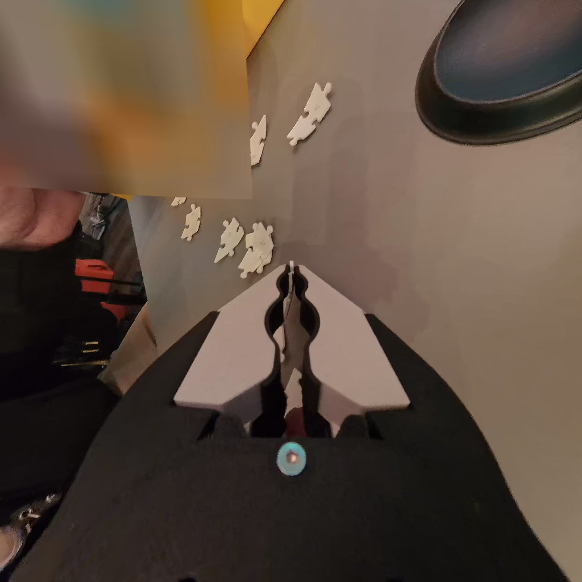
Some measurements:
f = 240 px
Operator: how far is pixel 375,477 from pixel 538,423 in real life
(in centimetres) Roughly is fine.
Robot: around 9 centimeters
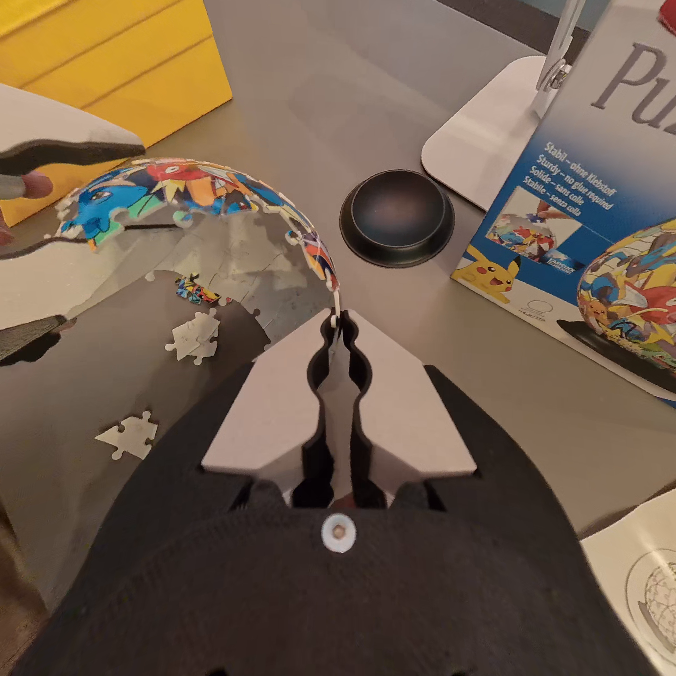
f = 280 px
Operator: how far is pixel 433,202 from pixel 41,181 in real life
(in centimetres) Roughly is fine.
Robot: around 24 centimeters
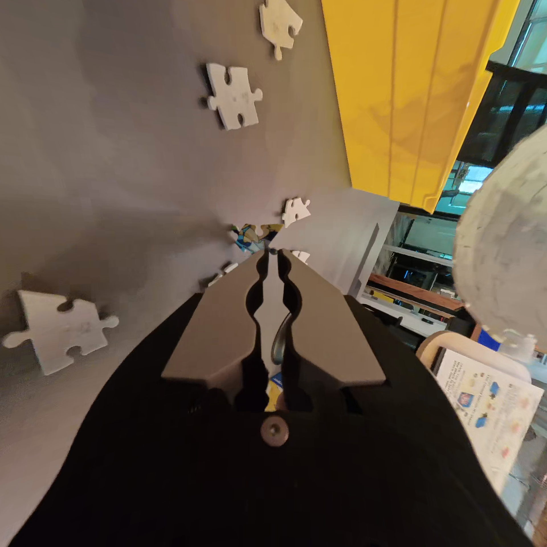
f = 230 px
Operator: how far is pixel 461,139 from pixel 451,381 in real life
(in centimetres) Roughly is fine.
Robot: around 32 centimeters
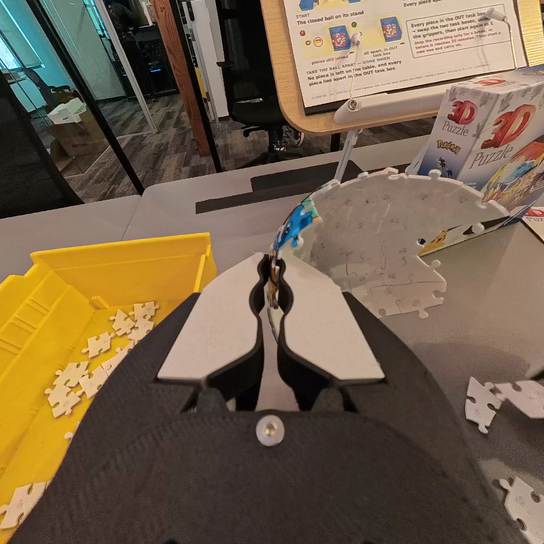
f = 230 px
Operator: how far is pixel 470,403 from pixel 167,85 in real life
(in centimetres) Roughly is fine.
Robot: around 683 centimeters
